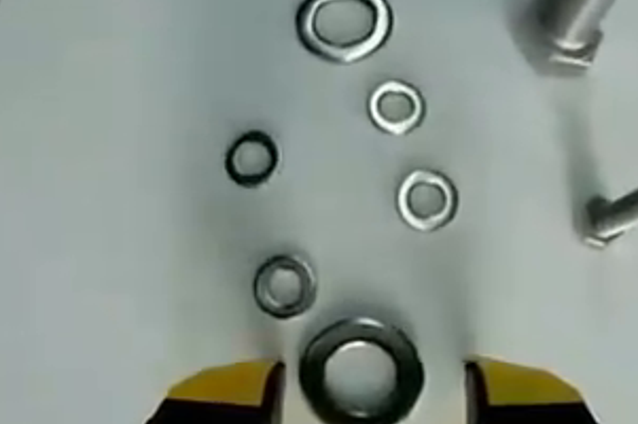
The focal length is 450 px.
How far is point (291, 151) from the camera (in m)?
0.148
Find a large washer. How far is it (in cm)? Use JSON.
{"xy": [363, 374], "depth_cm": 12.6}
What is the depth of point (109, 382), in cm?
12.5
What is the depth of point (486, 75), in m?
0.154
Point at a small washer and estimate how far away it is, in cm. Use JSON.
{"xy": [280, 285], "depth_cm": 13.5}
